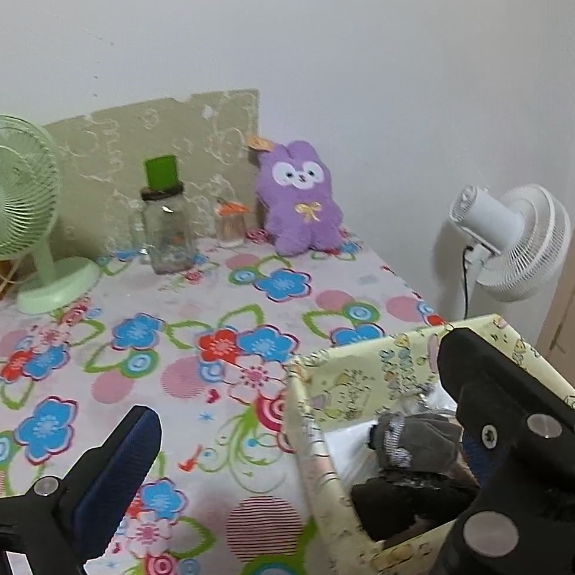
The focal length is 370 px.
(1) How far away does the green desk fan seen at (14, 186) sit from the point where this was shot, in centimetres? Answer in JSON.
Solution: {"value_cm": 33.8}
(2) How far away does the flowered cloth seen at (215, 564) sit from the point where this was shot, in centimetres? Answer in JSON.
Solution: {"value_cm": 20.8}
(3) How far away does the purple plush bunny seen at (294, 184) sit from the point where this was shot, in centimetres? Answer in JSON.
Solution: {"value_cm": 59.4}
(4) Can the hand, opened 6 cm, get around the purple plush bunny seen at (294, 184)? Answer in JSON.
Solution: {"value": false}
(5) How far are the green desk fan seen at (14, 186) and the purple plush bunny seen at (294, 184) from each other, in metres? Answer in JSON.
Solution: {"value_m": 0.441}
